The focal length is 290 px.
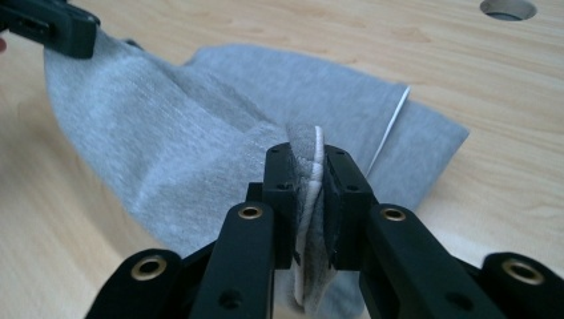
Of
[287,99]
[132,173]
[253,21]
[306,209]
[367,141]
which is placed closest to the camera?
[306,209]

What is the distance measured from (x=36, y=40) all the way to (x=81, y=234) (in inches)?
4.92

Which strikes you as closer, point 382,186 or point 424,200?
point 382,186

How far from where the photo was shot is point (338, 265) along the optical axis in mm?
79

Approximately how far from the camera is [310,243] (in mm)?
93

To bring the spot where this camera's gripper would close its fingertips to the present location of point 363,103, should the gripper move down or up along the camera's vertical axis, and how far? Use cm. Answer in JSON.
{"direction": "up", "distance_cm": 4.3}

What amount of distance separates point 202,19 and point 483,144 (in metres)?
0.332

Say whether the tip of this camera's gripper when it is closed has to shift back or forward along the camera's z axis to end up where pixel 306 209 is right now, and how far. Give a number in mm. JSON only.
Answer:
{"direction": "back", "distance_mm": 19}

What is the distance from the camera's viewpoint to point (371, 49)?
11.10 inches

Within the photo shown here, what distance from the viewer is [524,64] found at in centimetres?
24.5

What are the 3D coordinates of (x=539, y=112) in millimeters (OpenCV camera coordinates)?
(191, -35, 213)

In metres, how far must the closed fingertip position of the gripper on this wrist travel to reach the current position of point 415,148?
0.086

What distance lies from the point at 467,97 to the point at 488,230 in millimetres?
114

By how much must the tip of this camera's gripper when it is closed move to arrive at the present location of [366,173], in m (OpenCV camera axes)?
(0.039, 0.001, 0.050)

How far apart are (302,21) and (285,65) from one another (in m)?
0.142

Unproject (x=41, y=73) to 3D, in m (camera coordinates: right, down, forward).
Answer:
(-0.276, -0.099, 0.331)

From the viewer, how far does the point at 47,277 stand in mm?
183

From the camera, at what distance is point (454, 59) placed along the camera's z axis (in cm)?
25.9

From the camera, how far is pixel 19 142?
0.264 m

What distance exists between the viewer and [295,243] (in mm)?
91

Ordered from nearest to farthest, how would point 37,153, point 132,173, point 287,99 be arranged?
point 132,173
point 287,99
point 37,153

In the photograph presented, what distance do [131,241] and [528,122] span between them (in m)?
0.292

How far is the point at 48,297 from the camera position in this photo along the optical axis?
17.5cm

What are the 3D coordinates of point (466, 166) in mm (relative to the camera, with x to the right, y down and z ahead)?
(125, 5, 194)

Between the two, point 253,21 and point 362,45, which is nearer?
point 362,45

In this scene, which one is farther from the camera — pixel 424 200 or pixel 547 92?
pixel 547 92

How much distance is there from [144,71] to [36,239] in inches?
5.62
